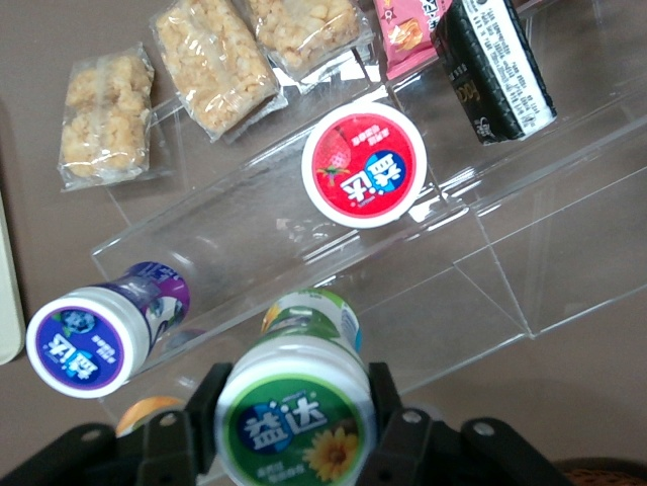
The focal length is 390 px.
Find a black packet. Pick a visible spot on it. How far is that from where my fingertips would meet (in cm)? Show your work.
Where the fingertips would meet: pixel (303, 377), depth ≈ 15.5 cm
Black packet: pixel (499, 116), depth ≈ 19.4 cm
Forward = object depth − fingertip depth = 19.4 − 15.5 = 3.9 cm
Right of the fingertips ≈ 9.6 cm
Down from the fingertips ≈ -11.7 cm
Total distance = √(forward² + right² + down²) = √(3.9² + 9.6² + (-11.7)²) = 15.6 cm
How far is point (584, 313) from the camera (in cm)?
34.8
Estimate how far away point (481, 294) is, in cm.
34.8
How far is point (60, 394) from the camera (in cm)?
39.1
